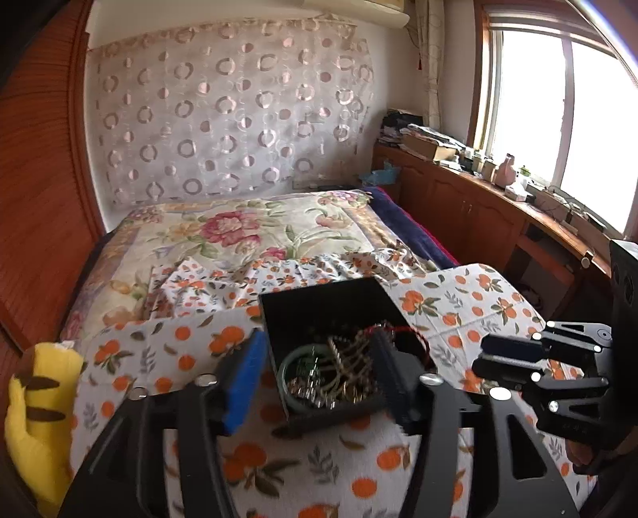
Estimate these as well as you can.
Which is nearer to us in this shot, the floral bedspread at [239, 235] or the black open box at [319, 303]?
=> the black open box
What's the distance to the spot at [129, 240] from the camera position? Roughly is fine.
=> roughly 81 cm
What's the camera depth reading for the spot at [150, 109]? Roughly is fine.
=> roughly 119 cm
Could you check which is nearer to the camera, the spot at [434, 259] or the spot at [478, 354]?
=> the spot at [478, 354]
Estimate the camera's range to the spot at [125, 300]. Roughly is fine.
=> roughly 56 cm
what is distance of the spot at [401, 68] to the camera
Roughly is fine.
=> roughly 157 cm
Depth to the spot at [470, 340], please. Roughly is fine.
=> roughly 26 cm
